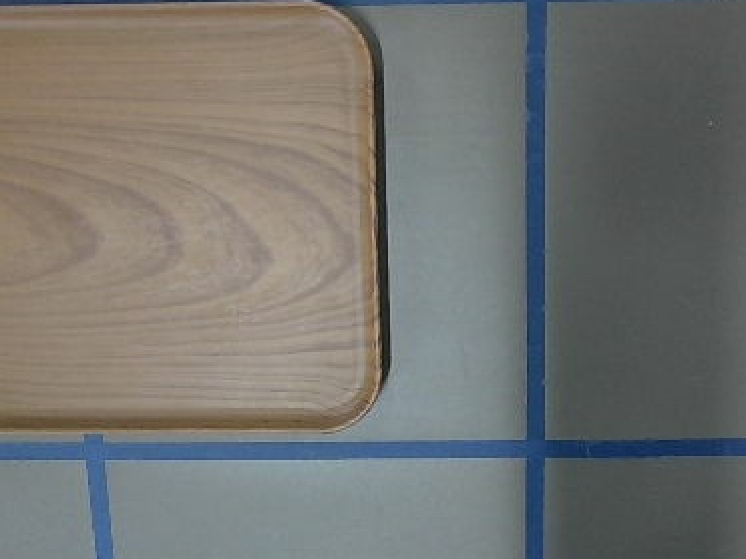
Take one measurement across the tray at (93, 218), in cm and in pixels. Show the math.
Real span ~ 22.2 cm
Edge pixels: (93, 7), (93, 429)
Apparent span = 429 - 7 = 422 px
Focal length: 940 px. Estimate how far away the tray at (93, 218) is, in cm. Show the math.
Depth = focal length * real span / apparent span = 940 * 22.2 / 422 = 49.5 cm
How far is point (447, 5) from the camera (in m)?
0.464
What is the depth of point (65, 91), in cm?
47.5
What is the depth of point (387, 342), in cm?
49.5
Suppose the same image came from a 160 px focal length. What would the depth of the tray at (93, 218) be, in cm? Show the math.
Depth = focal length * real span / apparent span = 160 * 22.2 / 422 = 8.4 cm
